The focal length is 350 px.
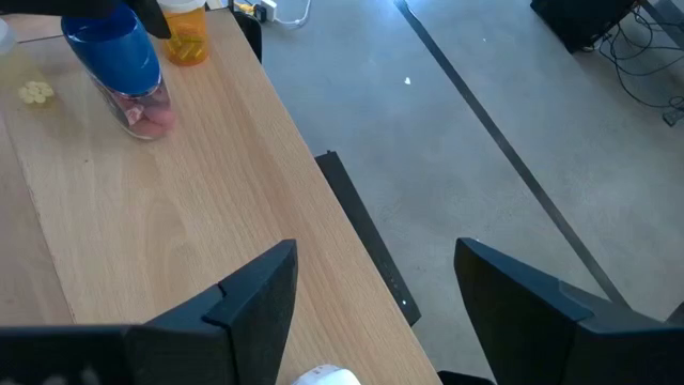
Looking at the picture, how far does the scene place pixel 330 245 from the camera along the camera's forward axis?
0.900ft

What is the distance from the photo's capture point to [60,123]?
253mm

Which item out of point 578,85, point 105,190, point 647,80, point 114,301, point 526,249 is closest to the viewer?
point 114,301

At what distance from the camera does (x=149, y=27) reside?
23.9 centimetres

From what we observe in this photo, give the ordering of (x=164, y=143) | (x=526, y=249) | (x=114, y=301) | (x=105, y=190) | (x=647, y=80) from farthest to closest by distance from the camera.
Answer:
(x=647, y=80) → (x=526, y=249) → (x=164, y=143) → (x=105, y=190) → (x=114, y=301)

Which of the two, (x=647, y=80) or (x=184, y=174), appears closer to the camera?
(x=184, y=174)

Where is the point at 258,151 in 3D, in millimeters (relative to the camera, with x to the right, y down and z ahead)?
(-75, -34, 286)

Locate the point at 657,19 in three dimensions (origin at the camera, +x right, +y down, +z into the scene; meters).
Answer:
(2.173, -1.219, 2.416)

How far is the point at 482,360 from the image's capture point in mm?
1304

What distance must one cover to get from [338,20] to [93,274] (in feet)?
5.924

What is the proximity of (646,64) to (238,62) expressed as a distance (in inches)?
121.03

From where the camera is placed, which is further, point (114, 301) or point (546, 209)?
point (546, 209)

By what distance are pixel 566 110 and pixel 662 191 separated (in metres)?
0.697

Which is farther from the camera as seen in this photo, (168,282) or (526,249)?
(526,249)

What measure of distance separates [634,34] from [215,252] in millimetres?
3313

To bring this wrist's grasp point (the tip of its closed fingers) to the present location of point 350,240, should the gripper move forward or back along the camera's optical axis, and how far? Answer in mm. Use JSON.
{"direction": "forward", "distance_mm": 171}

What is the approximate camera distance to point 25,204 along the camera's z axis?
0.759ft

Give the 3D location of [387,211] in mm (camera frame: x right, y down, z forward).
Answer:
(159, 76, 1437)

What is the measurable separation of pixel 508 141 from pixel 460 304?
886 mm

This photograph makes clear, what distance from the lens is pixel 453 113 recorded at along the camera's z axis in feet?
5.684

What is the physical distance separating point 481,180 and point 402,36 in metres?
0.873

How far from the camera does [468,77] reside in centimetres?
186.0

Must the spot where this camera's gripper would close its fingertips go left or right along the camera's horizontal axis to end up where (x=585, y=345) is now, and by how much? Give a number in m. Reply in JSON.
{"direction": "right", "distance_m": 0.028}

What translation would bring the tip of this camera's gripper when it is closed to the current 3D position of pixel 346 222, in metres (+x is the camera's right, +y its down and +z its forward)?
(-0.012, 0.006, 0.176)

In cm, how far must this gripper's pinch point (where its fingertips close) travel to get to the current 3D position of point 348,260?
16.9

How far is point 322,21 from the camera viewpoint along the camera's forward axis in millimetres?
1731

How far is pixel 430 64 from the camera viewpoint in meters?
1.819
